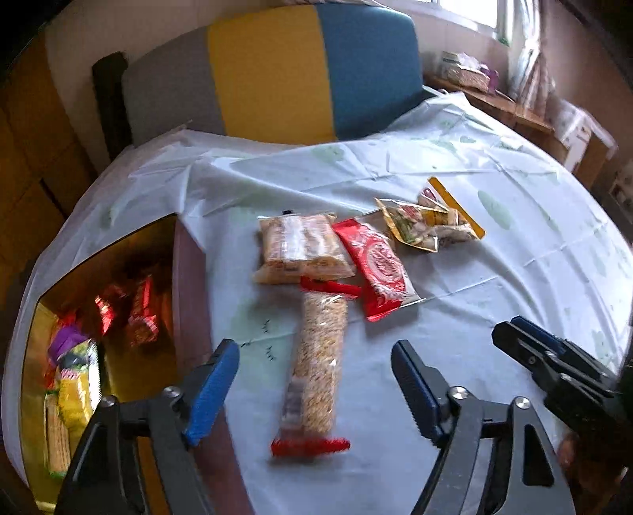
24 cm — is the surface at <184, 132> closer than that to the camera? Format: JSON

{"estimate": false}

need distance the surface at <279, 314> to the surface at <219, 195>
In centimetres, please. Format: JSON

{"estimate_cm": 18}

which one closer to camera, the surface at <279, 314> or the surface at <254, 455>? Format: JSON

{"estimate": "surface at <254, 455>"}

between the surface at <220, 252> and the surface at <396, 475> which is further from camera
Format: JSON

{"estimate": "surface at <220, 252>"}

